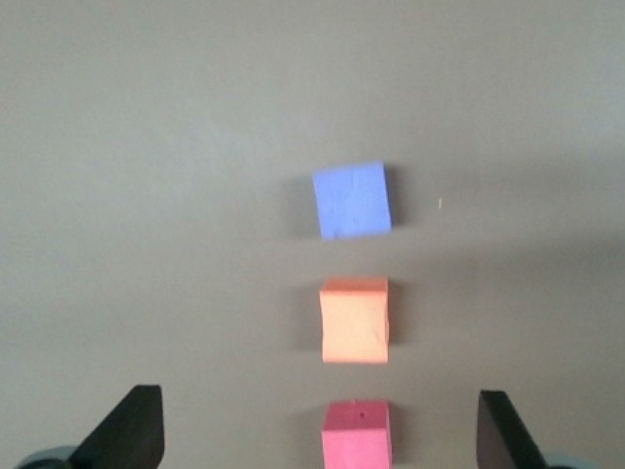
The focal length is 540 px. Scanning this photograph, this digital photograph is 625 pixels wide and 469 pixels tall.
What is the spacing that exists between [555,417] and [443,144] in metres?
0.29

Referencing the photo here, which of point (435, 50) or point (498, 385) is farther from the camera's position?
point (498, 385)

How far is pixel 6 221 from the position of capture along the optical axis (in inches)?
22.79

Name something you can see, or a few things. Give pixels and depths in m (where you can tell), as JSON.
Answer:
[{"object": "purple-blue cube", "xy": [353, 199], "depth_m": 0.461}, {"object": "orange block", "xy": [355, 322]}, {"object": "pinkish-red cube", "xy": [358, 444], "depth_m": 0.494}]

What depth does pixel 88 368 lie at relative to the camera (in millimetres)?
588

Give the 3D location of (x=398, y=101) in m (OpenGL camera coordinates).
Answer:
(0.082, 0.127, -0.500)

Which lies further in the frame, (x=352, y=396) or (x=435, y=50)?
(x=352, y=396)

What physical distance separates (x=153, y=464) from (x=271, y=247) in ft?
1.29

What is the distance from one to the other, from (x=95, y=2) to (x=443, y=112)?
0.36 meters

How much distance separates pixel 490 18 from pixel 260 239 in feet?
1.00

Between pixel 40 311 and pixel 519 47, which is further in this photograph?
pixel 40 311

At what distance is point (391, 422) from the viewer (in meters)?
0.55

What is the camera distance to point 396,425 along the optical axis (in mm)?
545

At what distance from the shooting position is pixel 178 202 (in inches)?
21.54

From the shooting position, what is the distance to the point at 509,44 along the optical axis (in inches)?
18.79

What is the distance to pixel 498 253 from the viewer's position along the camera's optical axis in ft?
1.66

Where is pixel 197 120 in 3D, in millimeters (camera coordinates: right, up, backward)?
(-112, 112, -533)

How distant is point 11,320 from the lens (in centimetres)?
59.4
